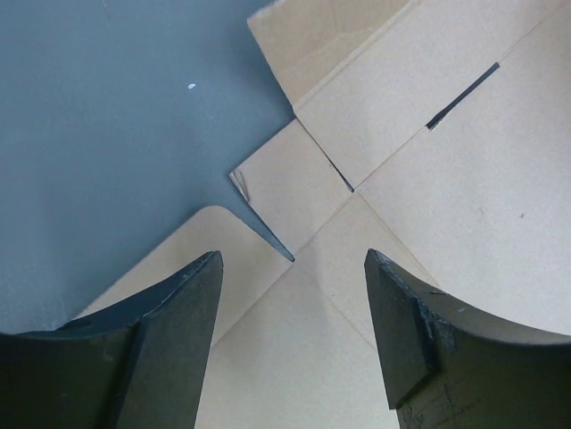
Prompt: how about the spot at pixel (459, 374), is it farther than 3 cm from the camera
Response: Yes.

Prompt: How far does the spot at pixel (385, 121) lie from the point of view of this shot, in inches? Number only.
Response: 9.0

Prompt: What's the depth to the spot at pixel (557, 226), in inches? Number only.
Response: 11.1

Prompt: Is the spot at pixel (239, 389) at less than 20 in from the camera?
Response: Yes.

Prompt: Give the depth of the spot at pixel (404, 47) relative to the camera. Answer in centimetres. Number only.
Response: 23.8

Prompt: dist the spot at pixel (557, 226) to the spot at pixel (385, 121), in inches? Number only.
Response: 7.0

